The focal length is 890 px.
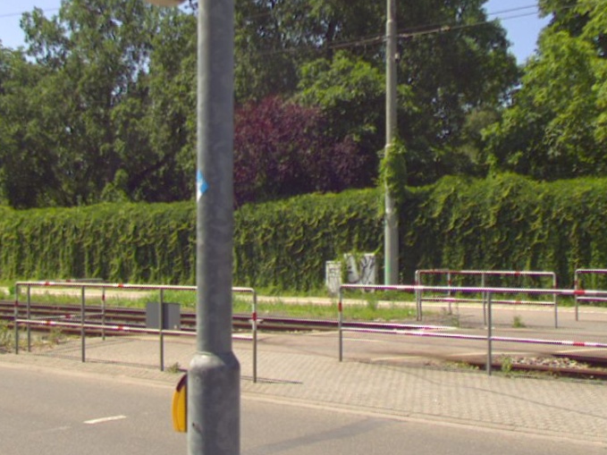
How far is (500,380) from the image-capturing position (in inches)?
393

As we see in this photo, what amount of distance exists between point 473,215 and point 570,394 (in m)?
14.2

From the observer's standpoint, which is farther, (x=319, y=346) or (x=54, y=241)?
(x=54, y=241)

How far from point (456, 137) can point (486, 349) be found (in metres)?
23.9

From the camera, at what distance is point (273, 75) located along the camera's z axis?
32.0 m

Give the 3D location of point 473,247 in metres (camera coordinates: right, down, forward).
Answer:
(4.22, 0.50, 23.17)

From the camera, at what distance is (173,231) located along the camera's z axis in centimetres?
2880

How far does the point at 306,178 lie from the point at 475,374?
736 inches

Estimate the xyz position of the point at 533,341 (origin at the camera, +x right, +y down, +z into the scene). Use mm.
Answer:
(3464, 1699, 14041)

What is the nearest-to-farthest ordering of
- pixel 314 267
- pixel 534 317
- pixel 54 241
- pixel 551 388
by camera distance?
1. pixel 551 388
2. pixel 534 317
3. pixel 314 267
4. pixel 54 241

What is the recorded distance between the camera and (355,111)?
28796mm

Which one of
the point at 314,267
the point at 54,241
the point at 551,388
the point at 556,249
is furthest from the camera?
the point at 54,241

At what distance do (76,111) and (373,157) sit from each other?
19108 mm

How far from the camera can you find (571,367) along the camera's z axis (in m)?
11.0

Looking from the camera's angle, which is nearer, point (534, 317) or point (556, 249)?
point (534, 317)

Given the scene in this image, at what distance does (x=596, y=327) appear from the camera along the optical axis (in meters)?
17.0

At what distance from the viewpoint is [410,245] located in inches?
948

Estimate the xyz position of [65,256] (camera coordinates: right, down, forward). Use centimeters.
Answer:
(-872, 100, 3186)

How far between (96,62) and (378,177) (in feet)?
57.0

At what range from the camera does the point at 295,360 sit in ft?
37.9

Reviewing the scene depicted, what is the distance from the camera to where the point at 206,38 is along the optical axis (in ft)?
8.49

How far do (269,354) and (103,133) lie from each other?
1176 inches

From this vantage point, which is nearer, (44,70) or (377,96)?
(377,96)
